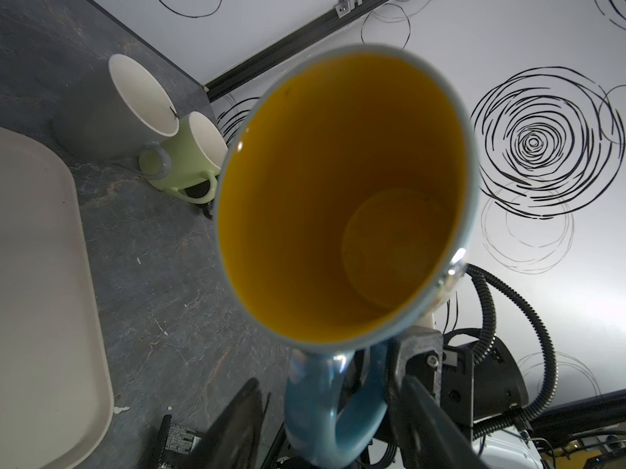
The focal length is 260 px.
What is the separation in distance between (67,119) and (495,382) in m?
0.473

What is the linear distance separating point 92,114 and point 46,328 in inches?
7.50

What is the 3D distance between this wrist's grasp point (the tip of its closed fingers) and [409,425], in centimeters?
2.8

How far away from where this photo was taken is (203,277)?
1.420 feet

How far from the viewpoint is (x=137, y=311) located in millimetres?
313

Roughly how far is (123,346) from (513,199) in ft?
2.452

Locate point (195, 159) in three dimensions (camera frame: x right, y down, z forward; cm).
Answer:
(-15.6, -9.4, 36.9)

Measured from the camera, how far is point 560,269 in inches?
21.87

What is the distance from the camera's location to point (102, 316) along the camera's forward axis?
11.02 inches

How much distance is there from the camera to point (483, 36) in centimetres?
58.4

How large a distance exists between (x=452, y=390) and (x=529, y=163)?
0.620 m

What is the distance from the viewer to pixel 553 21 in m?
0.547

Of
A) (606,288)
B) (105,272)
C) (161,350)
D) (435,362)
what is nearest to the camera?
(435,362)

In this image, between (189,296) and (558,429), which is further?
(558,429)

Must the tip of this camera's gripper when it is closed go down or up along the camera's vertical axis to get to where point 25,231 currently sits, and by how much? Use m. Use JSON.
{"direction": "up", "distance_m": 0.055}

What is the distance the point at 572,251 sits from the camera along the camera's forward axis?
21.58 inches

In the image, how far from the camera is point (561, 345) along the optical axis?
1.833 ft

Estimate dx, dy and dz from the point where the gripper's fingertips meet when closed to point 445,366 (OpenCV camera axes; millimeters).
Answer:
(88, 35, 85)

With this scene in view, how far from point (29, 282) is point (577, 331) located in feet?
2.994

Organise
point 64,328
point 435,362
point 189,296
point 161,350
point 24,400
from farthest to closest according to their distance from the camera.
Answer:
point 189,296 > point 161,350 > point 64,328 > point 24,400 > point 435,362

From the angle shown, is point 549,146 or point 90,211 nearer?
point 90,211

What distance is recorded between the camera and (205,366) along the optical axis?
1.218ft

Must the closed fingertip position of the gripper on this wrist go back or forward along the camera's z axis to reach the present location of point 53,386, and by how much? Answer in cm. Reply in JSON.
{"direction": "forward", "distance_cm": 13.2}

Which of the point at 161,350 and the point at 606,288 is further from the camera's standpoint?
the point at 606,288

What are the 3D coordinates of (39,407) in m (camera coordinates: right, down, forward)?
(-0.206, 0.123, 0.213)

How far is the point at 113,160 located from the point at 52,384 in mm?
221

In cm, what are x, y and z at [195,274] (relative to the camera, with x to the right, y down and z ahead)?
(-17.9, 5.8, 42.0)
